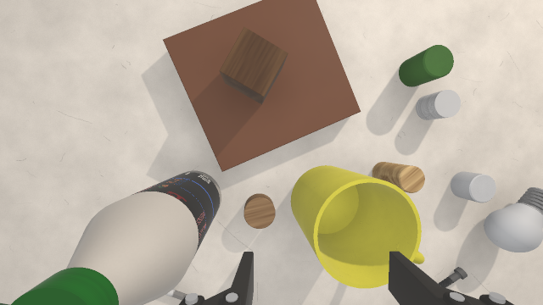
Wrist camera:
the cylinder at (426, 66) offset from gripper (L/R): 13 centimeters right.
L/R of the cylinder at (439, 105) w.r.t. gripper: Right.
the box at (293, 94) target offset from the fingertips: 0 centimeters left, 12 centimeters up, 13 centimeters forward.
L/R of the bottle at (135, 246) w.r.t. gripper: Left.
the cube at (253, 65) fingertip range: 16 centimeters.
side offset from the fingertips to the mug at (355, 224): 7 centimeters right.
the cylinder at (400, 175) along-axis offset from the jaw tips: 11 centimeters.
